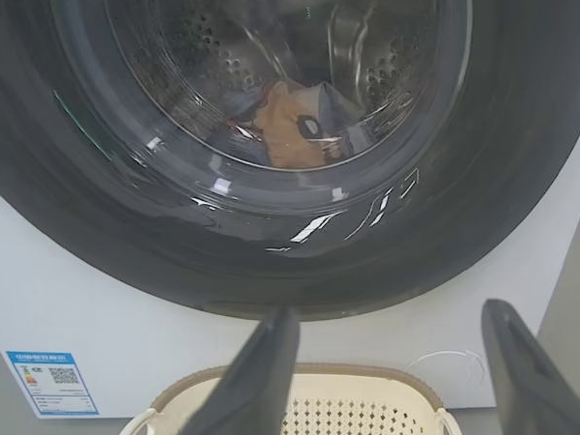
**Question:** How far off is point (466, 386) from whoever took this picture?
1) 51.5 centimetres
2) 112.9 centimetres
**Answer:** 1

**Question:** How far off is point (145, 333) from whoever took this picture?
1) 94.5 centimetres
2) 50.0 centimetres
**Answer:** 2

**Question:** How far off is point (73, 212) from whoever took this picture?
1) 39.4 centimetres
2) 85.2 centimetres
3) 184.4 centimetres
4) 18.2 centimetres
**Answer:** 1

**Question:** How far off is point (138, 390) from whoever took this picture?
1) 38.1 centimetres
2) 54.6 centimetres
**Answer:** 2

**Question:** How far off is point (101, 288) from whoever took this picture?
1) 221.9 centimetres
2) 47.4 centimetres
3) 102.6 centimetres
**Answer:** 2

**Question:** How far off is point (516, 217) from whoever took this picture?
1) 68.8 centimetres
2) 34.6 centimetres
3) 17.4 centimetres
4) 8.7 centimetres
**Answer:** 2

